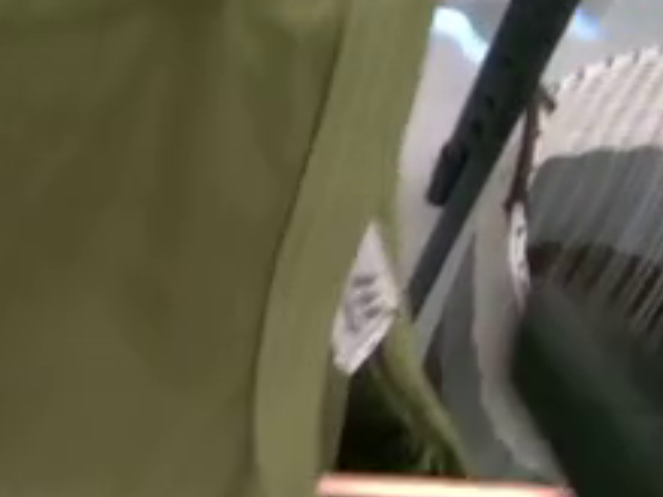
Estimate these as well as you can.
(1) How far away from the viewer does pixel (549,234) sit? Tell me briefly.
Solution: The distance between the lens and pixel (549,234) is 1342 mm.
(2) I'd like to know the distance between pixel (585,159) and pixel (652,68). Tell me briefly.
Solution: A string stretched from pixel (585,159) to pixel (652,68) would measure 132 mm.
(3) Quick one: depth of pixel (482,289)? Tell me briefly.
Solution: The distance between the lens and pixel (482,289) is 1036 mm.
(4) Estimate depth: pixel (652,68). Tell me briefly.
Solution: Pixel (652,68) sits 1153 mm from the camera.
